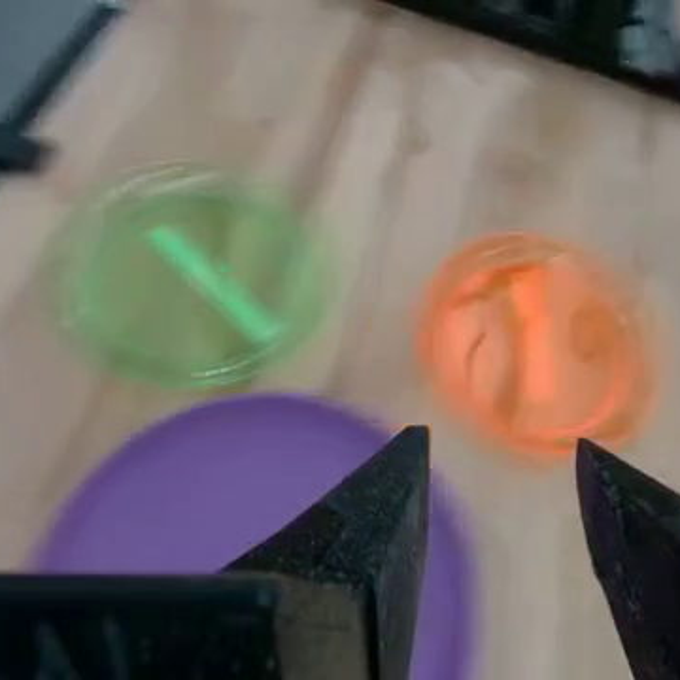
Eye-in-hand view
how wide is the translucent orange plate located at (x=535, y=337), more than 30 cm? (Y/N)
N
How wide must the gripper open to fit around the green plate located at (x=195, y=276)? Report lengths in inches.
My estimate is 5.8 in.
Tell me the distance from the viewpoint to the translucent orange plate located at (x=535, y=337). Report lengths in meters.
0.388 m.
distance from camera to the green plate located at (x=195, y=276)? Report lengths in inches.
Maybe 13.9 in.
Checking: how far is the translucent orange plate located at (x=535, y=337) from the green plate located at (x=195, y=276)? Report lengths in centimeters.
I'd say 20.8 cm.
